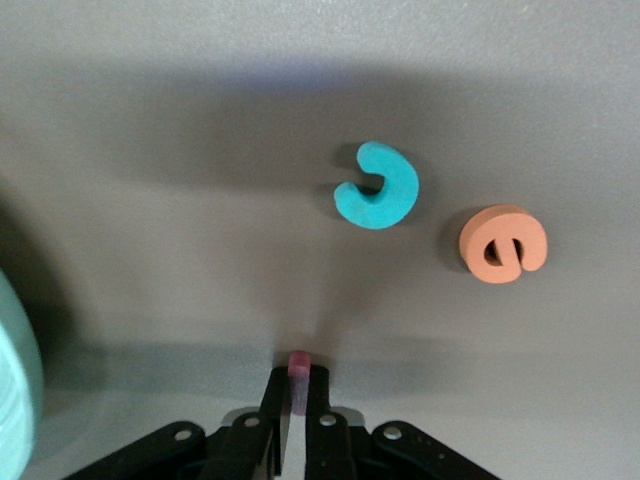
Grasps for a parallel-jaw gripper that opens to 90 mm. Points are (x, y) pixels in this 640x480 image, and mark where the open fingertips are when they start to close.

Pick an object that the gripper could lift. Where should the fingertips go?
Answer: [[305, 220], [449, 155]]

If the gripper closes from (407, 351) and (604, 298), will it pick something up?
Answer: No

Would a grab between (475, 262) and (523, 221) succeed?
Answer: No

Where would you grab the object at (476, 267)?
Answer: [[442, 287], [561, 192]]

